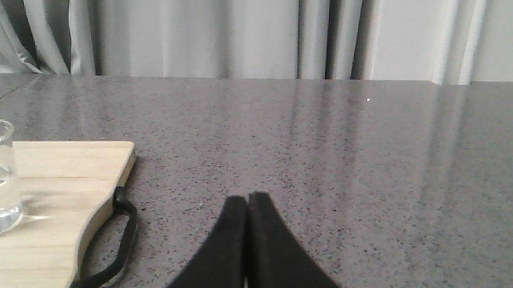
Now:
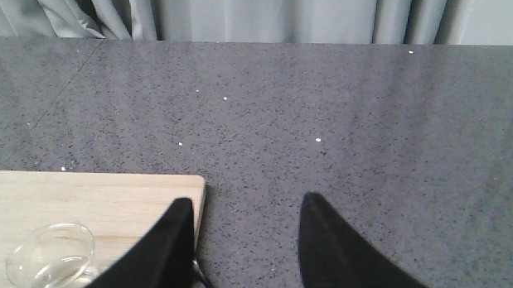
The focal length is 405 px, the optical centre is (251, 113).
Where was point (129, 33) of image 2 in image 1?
[68, 69]
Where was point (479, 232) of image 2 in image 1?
[394, 177]
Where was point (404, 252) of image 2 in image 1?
[327, 190]
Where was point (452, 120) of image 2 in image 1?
[368, 118]
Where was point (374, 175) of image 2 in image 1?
[299, 147]
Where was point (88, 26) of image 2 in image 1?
[26, 61]
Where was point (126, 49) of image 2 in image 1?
[63, 79]
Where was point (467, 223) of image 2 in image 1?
[383, 172]
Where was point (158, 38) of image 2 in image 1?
[97, 73]
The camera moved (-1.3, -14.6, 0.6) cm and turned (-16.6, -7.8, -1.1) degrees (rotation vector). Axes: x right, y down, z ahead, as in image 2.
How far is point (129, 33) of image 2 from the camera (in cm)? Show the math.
In image 1: (68, 69)
Lens distortion: small
Without the rotation = (68, 69) rotated by (16.6, 7.8, 1.1) degrees = (122, -55)
Shift in y = -55 - 33 = -88 px
Pixels from centre = -55 - 113 = -168 px
Depth = (focal length × move down - pixels from centre × move ahead) / shift = (405 × (-14.6) - (-168) × 0.6) / (-88) = (-5913 - (-100.8)) / (-88) = -5812.2 / (-88) = 66.0 cm
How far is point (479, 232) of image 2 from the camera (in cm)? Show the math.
In image 1: (394, 177)
Lens distortion: small
Without the rotation = (394, 177) rotated by (16.6, 7.8, 1.1) degrees = (459, 62)
Shift in y = 62 - 232 = -170 px
Pixels from centre = 62 - 113 = -51 px
Depth = (focal length × move down - pixels from centre × move ahead) / shift = (405 × (-14.6) - (-51) × 0.6) / (-170) = (-5913 - (-30.6)) / (-170) = -5882.4 / (-170) = 34.6 cm
